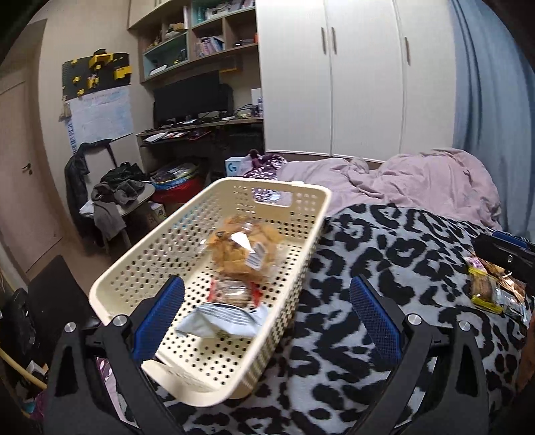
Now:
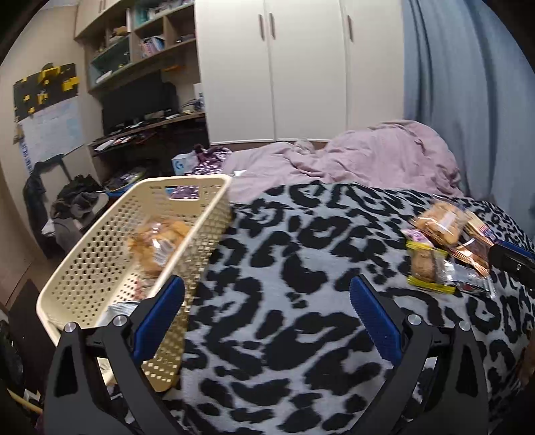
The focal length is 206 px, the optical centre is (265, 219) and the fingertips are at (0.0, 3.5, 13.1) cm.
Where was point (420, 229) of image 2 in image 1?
[477, 258]
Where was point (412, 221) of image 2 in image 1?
[470, 249]
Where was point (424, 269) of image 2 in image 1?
[483, 291]
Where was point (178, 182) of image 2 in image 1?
[265, 185]
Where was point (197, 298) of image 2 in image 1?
[303, 306]
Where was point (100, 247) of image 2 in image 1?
[175, 240]
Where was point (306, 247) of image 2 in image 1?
[394, 264]
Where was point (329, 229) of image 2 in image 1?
[410, 250]
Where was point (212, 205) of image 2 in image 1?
[321, 216]
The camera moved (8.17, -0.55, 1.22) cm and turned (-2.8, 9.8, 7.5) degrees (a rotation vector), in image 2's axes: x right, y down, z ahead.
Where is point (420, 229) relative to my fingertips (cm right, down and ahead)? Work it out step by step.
Match in image 1: (477, 258)
Lens distortion: too large to triangulate
Depth by eye ≈ 22.4 cm
Right of the camera ≈ 21.2 cm
Down from the camera ≈ 1.4 cm
From the fingertips = (right, down, depth) - fingertips = (21.2, 1.4, 22.4) - (0.0, 3.5, 13.1) = (21.2, -2.1, 9.3) cm
Would the fingertips close on that exact spot? no
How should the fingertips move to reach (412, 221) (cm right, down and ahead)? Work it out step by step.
Match in image 1: (470, 249)
Lens distortion: too large to triangulate
Depth by eye ≈ 23.7 cm
Right of the camera ≈ 20.6 cm
Down from the camera ≈ 0.2 cm
From the fingertips = (right, down, depth) - fingertips = (20.6, 0.2, 23.7) - (0.0, 3.5, 13.1) = (20.6, -3.3, 10.6) cm
Would the fingertips close on that exact spot? no
